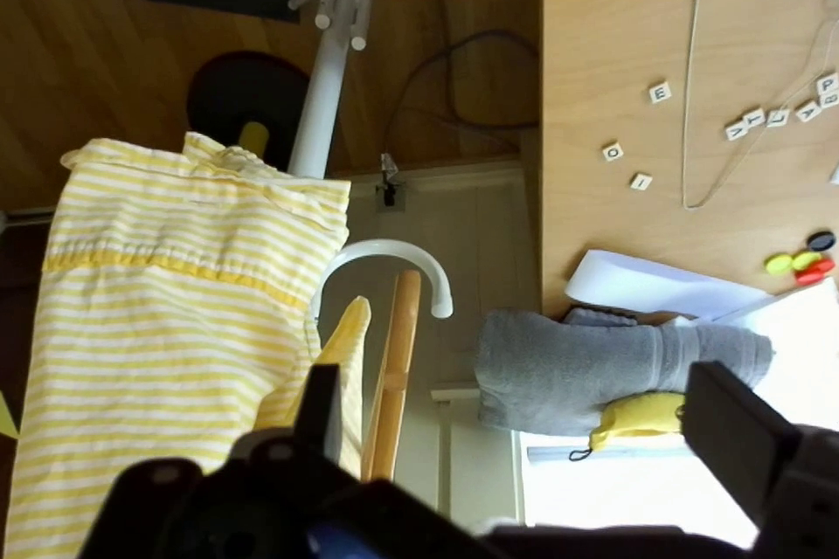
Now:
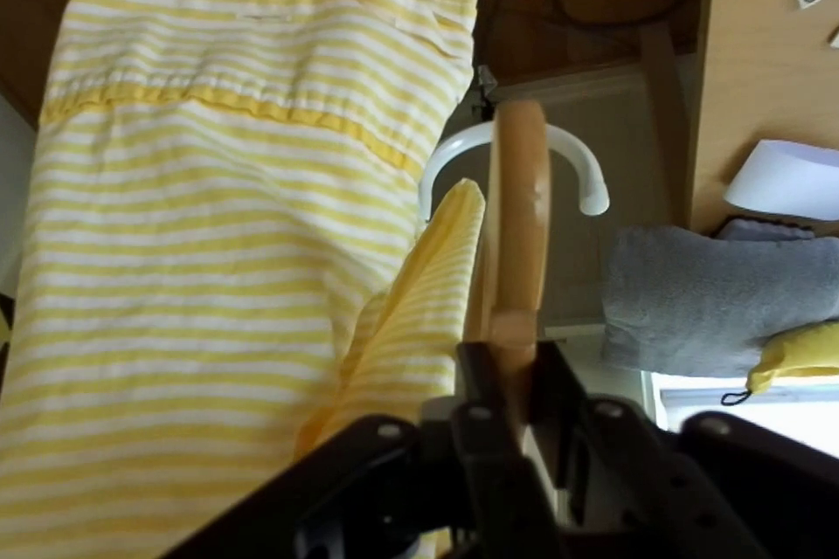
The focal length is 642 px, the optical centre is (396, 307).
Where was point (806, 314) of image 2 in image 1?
[629, 386]
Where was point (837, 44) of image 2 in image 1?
[635, 186]
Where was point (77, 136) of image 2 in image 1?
[72, 284]
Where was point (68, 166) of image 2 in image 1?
[66, 305]
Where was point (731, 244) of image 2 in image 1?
[572, 328]
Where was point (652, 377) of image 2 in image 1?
[520, 436]
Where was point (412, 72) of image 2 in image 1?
[301, 244]
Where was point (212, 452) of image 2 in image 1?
hidden
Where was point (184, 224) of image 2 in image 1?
[146, 348]
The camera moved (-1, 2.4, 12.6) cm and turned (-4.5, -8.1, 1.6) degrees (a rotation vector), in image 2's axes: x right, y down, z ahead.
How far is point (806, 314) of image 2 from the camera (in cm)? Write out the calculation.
Same point in image 1: (629, 386)
Lens distortion: small
Without the rotation = (629, 386) rotated by (4.5, 8.1, -1.6) degrees = (738, 330)
Disparity in x = 738 - 806 = -68 px
Pixels from centre = 738 - 396 = 342 px
Depth = (focal length * move right - pixels from centre * move ahead) / disparity = (642 * (-1) - 342 * 12.6) / (-68) = (-642 - 4309.2) / (-68) = -4951.2 / (-68) = 72.8 cm
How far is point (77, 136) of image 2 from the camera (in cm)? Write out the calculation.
Same point in image 1: (72, 284)
Lens distortion: small
Without the rotation = (72, 284) rotated by (4.5, 8.1, -1.6) degrees = (176, 243)
Disparity in y = 243 - 136 = 107 px
Pixels from centre = 243 - 307 = -64 px
Depth = (focal length * move down - pixels from centre * move ahead) / disparity = (642 * 2.4 - (-64) * 12.6) / 107 = (1540.8 - (-806.4)) / 107 = 2347.2 / 107 = 21.9 cm
